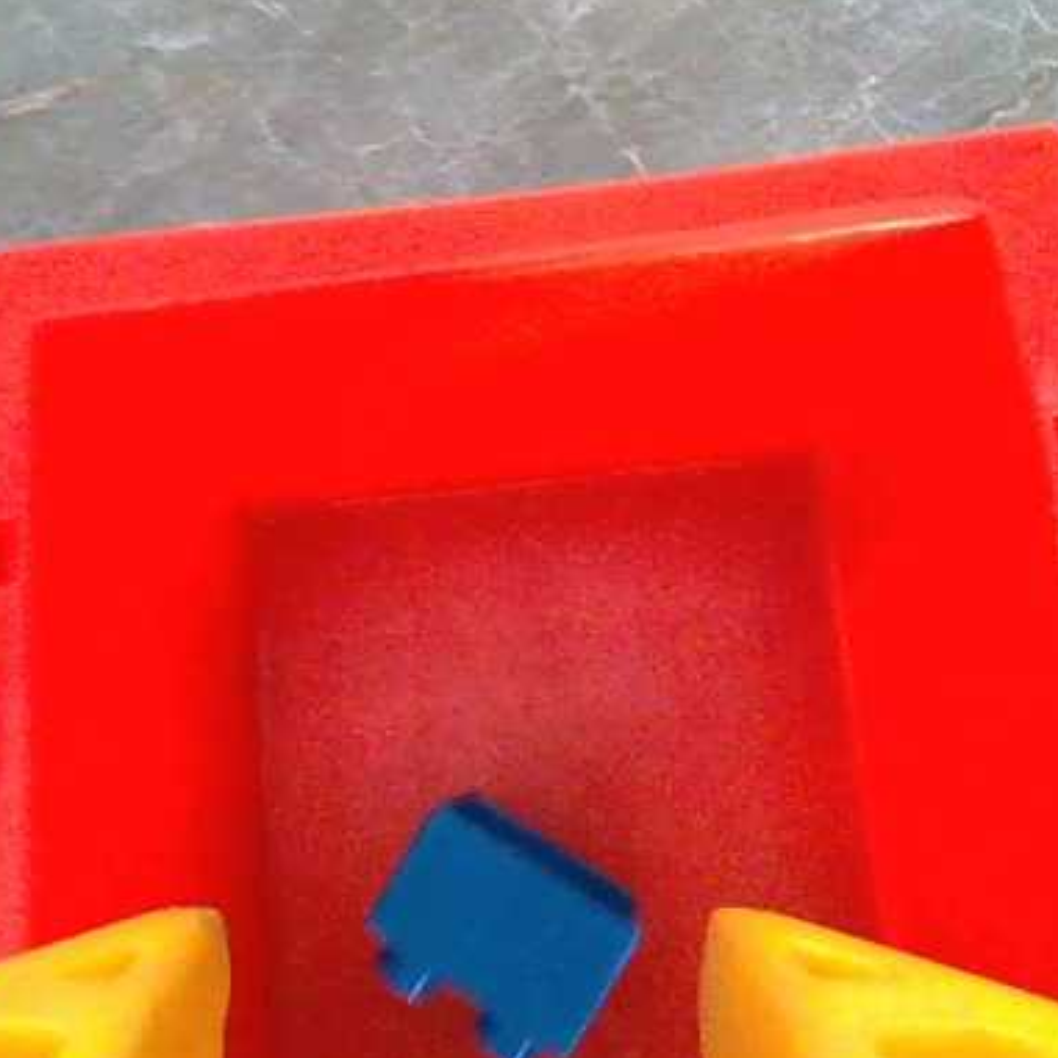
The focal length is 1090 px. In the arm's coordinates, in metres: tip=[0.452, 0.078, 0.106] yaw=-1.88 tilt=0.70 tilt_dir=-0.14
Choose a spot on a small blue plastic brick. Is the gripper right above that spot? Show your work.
Small blue plastic brick: pixel (487, 912)
Where the gripper would land: (525, 909)
Offset right in the picture ≈ -0.005 m
Offset up in the picture ≈ -0.001 m
Picture right, in the arm's axes = (cos(yaw), sin(yaw)) = (cos(-1.88), sin(-1.88)) = (-0.304, -0.953)
Picture up, in the arm's axes = (-sin(yaw), cos(yaw)) = (0.953, -0.304)
Move = offset right × picture right + offset up × picture up = -0.005 × (-0.304, -0.953) + (-0.001) × (0.953, -0.304) = (0.001, 0.005) m
New position = tip + move = (0.452, 0.078) + (0.001, 0.005) = (0.453, 0.083) m
Length of the move = √(0.001² + 0.005²) = 0.005 m
Lined up (within 0.02 m)? 0.005 < 0.02, so yes
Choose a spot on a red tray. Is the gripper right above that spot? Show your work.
Red tray: pixel (703, 520)
Where the gripper would land: (525, 909)
Offset right in the picture ≈ 0.029 m
Offset up in the picture ≈ 0.060 m
Picture right, in the arm's axes = (cos(yaw), sin(yaw)) = (cos(-1.88), sin(-1.88)) = (-0.304, -0.953)
Picture up, in the arm's axes = (-sin(yaw), cos(yaw)) = (0.953, -0.304)
Move = offset right × picture right + offset up × picture up = 0.029 × (-0.304, -0.953) + 0.060 × (0.953, -0.304) = (0.048, -0.046) m
New position = tip + move = (0.452, 0.078) + (0.048, -0.046) = (0.500, 0.032) m
Length of the move = √(0.048² + (-0.046)²) = 0.066 m
Lined up (within 0.02 m)? 0.066 ≥ 0.02, so no
